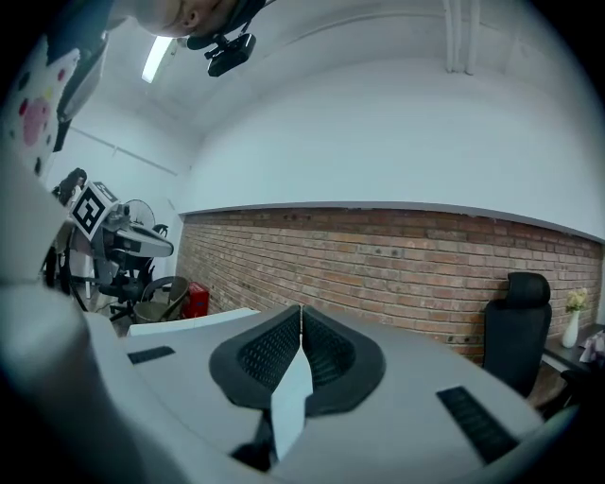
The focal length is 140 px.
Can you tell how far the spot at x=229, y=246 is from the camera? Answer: I'd say 131.6 cm.
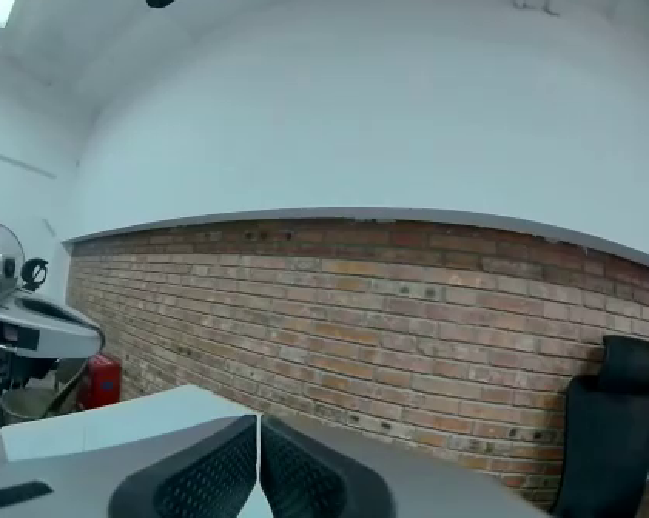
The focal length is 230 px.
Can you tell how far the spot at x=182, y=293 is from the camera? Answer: I'd say 102.2 cm.
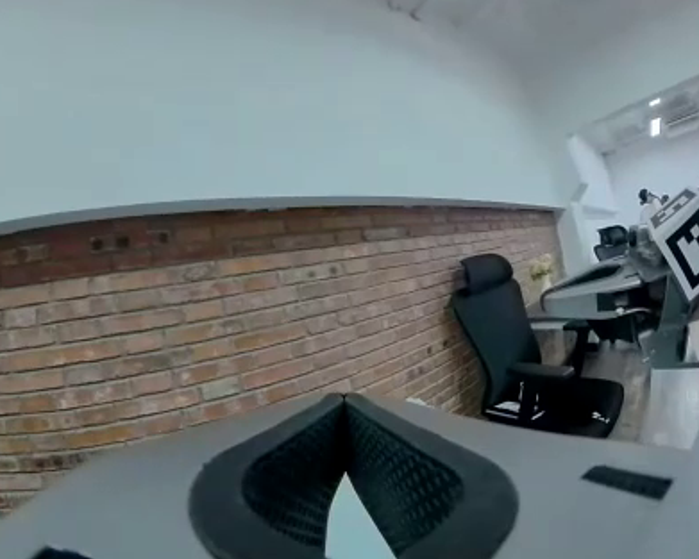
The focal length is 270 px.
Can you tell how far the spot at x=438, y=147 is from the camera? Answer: I'd say 116.3 cm.
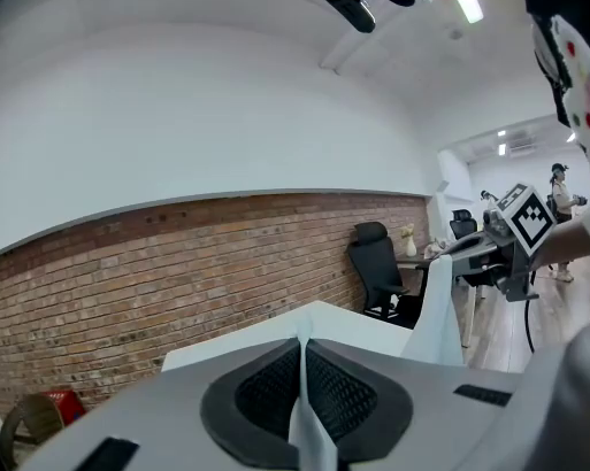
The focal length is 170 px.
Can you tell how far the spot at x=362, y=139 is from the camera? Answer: I'd say 147.1 cm.
